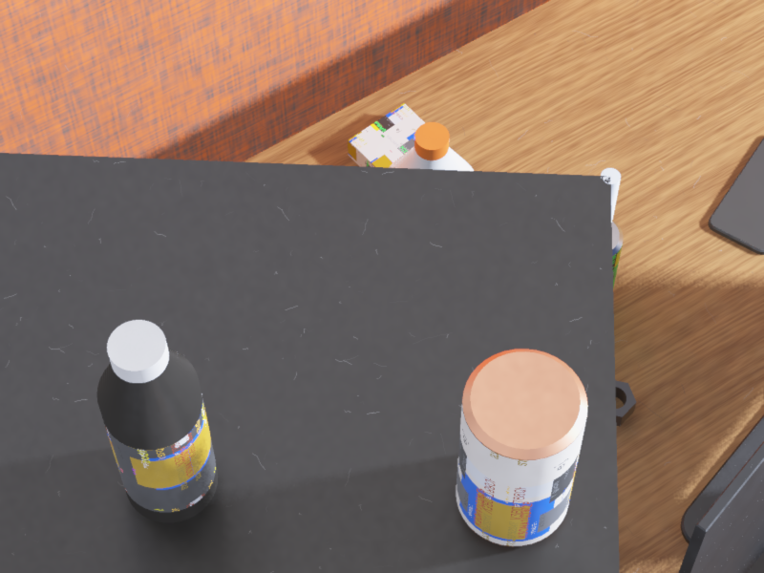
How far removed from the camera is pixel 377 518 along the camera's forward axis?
3.285ft

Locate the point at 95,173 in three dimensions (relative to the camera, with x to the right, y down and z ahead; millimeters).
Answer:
(-189, -75, 1132)

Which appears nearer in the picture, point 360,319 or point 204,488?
point 204,488

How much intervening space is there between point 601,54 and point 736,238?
281 millimetres

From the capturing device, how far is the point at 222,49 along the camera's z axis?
1998 millimetres

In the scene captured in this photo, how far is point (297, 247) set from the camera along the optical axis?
1.100 meters

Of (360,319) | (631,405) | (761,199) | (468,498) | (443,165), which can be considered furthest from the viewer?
(761,199)

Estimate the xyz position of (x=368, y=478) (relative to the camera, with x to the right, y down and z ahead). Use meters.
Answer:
(-0.008, 0.114, 1.015)

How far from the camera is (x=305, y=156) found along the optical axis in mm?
1862

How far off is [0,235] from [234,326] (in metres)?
0.168

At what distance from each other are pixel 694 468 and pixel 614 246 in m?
0.230

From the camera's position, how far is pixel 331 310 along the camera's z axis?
3.527 feet

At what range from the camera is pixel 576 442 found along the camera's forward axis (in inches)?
35.57

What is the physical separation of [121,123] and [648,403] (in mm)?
706

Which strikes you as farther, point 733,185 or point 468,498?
point 733,185

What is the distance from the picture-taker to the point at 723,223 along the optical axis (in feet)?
5.912

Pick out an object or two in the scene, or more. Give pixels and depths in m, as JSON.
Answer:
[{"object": "bottle", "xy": [157, 425], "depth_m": 0.902}]

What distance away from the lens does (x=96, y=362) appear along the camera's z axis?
1057 mm
